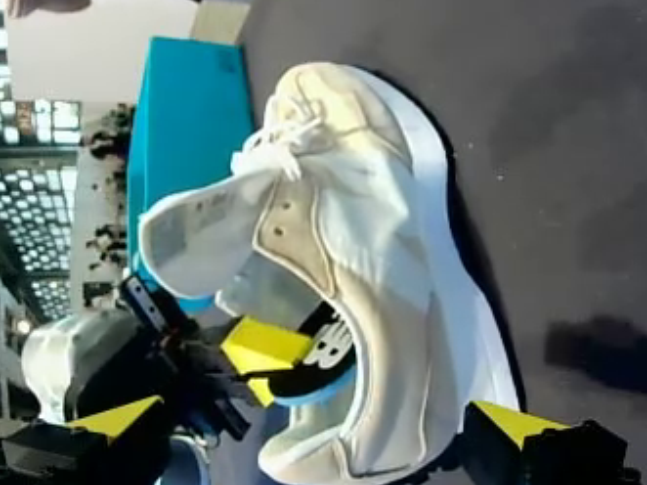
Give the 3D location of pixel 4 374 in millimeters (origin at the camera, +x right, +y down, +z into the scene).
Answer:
(-5648, 2290, 5402)

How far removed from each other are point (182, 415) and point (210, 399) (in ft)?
0.084

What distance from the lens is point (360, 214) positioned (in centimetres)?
19.5

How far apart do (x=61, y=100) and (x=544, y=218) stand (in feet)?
21.862

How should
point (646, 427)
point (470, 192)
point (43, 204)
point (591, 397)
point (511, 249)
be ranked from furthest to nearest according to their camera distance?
point (43, 204) → point (470, 192) → point (511, 249) → point (591, 397) → point (646, 427)

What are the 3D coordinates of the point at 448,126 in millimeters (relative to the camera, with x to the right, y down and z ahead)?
(74, -69, 229)

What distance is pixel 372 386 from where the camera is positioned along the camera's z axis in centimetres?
15.8

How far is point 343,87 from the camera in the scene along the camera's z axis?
24.6cm

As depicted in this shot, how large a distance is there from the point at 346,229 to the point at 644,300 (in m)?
0.136

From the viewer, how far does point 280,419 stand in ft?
1.437

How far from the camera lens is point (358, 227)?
7.47 inches

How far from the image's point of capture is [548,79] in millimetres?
167

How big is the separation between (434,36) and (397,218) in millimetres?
129

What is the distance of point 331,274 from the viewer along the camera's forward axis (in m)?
0.173

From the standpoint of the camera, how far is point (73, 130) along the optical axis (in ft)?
18.817

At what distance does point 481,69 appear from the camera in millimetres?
203

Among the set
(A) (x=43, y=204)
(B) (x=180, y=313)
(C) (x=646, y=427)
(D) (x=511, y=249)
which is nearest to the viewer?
(C) (x=646, y=427)

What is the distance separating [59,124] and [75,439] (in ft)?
23.901

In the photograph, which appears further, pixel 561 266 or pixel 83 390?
pixel 83 390

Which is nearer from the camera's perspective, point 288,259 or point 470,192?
point 288,259

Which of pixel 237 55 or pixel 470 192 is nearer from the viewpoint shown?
pixel 470 192

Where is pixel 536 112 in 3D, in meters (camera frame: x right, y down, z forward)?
(0.104, -0.064, 0.175)

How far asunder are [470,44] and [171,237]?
0.195 metres
